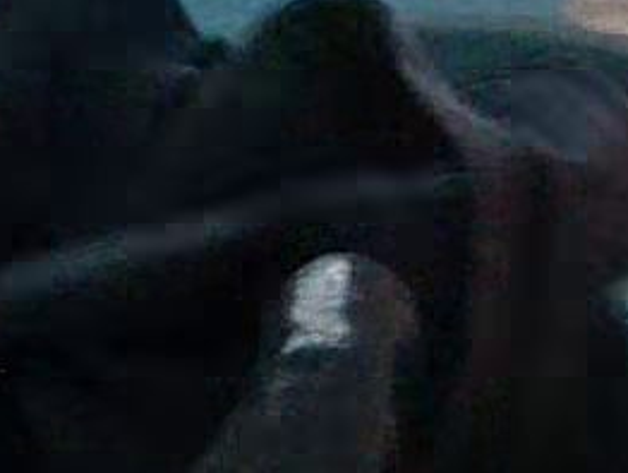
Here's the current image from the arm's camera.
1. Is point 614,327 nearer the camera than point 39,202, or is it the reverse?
point 614,327
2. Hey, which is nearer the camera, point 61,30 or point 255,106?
point 255,106
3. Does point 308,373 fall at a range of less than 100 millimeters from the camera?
yes
